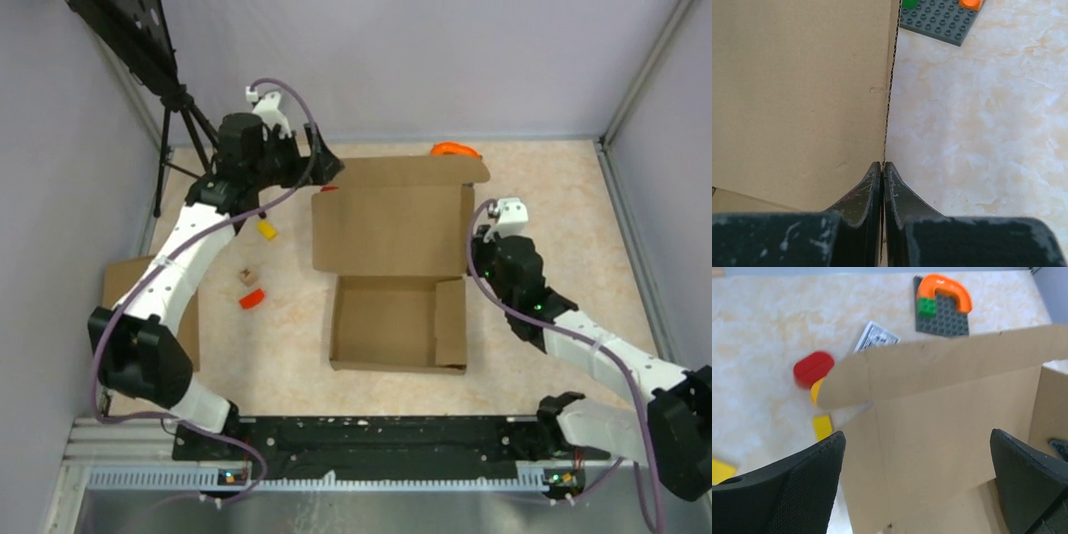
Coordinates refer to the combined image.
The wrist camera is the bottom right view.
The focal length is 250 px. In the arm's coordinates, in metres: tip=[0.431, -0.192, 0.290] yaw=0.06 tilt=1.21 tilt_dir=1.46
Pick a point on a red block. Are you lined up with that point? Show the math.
Red block: at (813, 369)
Where the gripper would land, going straight down: (867, 456)
Offset right in the image ≈ -0.069 m
Offset up in the image ≈ 0.133 m
Image right, in the arm's axes = (cos(yaw), sin(yaw)) = (cos(0.06), sin(0.06)) = (0.998, 0.060)
Image up, in the arm's axes = (-sin(yaw), cos(yaw)) = (-0.060, 0.998)
Move = offset right * image right + offset up * image up = -0.069 * (0.998, 0.060) + 0.133 * (-0.060, 0.998) = (-0.077, 0.129) m
Target = tip + move = (0.431, -0.192) + (-0.077, 0.129) = (0.354, -0.063) m
Distance to move = sqrt((-0.077)^2 + 0.129^2) = 0.150 m
Lined up (within 0.02 m)? 0.150 >= 0.02, so no
